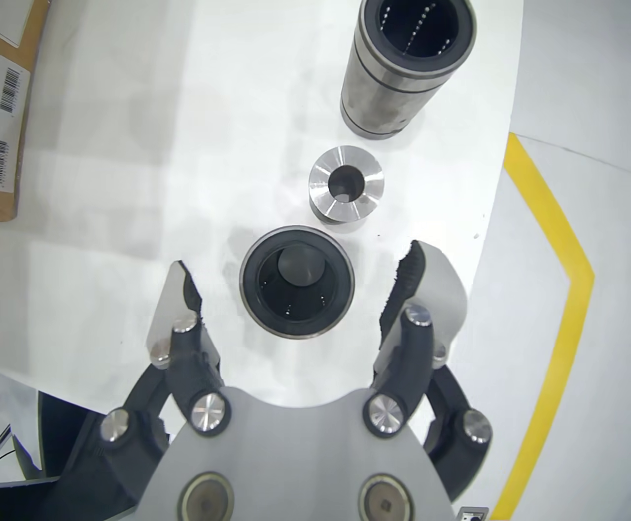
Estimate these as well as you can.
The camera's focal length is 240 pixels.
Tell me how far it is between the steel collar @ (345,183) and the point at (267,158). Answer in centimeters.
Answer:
6.9 cm
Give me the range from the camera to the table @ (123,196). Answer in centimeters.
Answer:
17.2 cm
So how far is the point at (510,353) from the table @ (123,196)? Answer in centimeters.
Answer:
112.2 cm
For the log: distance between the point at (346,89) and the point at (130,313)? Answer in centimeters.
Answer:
22.1 cm
